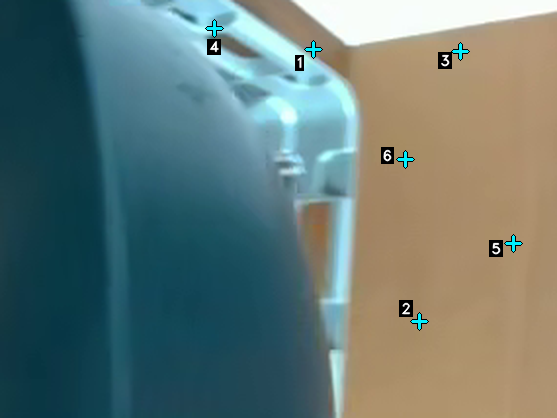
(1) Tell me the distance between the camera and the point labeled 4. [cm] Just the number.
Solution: 30.7
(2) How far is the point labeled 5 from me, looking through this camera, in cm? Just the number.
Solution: 51.1
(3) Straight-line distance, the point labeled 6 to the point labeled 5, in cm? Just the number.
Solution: 11.8
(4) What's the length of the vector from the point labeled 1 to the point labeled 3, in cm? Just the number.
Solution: 12.4
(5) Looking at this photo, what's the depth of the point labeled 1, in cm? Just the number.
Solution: 57.0
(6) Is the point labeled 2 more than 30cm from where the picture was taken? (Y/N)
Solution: Y
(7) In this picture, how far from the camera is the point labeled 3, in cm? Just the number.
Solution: 56.5
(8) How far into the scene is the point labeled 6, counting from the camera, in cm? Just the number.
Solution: 57.2
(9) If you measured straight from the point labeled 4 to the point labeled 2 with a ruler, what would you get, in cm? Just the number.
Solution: 32.9
